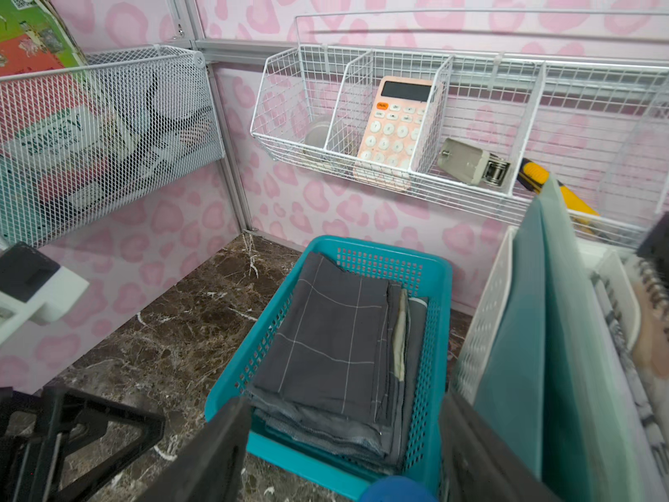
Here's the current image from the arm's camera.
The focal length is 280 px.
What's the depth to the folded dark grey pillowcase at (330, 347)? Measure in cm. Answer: ~41.4 cm
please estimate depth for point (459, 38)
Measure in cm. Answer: ~36.4 cm
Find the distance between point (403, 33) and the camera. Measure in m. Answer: ~0.392 m
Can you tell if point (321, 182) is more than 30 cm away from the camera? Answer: Yep
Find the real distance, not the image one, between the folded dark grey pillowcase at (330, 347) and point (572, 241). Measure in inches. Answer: ~12.7 in
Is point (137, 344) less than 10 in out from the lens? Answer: Nope
